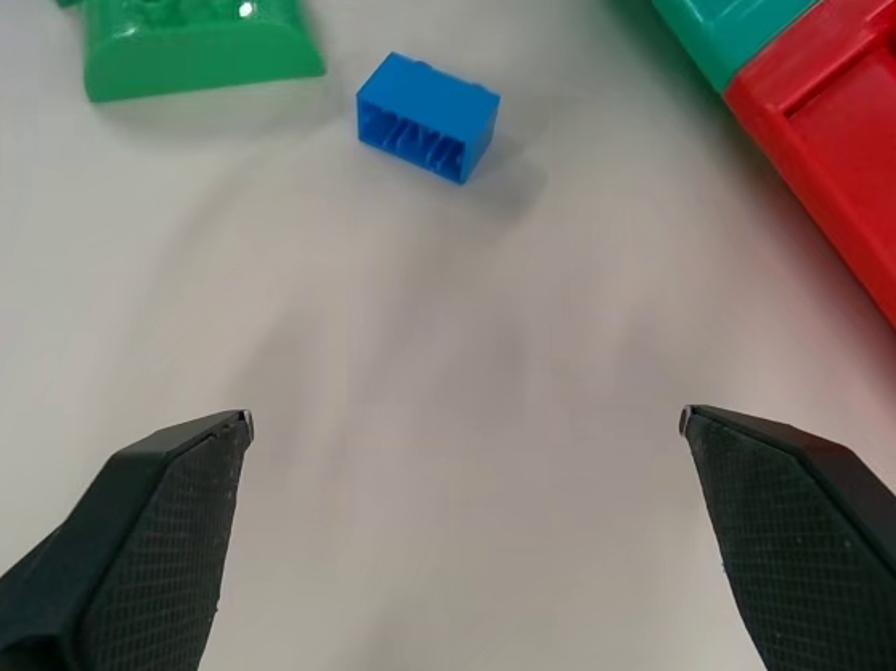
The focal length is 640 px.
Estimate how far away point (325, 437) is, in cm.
14.6
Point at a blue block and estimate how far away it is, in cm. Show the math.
Location: (427, 117)
Opposite edges: (359, 87), (489, 144)
Size in pixels = √((489 - 359)² + (144 - 87)²) = 142 px
Physical size ≈ 3.8 cm
Distance from the camera = focal length × physical size / size in pixels = 640 × 3.8 / 142 = 17.1 cm
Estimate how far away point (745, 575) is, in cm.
8.4
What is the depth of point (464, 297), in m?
0.163
